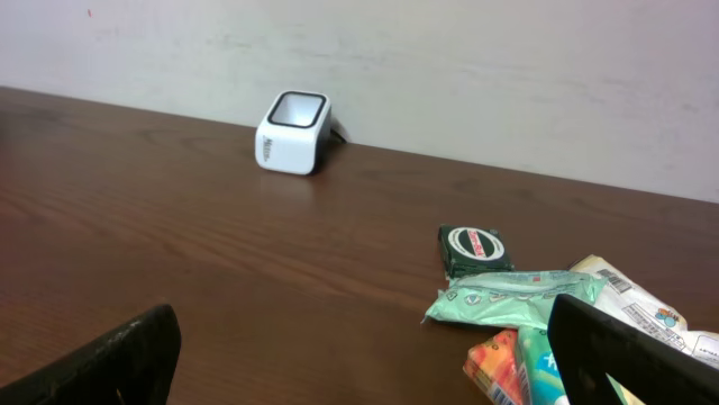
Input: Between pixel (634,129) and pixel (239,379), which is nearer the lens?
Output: pixel (239,379)
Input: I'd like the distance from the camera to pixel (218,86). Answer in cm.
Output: roughly 64.1 cm
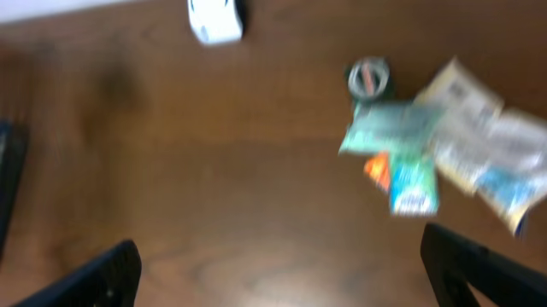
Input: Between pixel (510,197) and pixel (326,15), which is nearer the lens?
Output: pixel (510,197)
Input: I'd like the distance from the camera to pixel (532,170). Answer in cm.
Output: roughly 30.3 cm
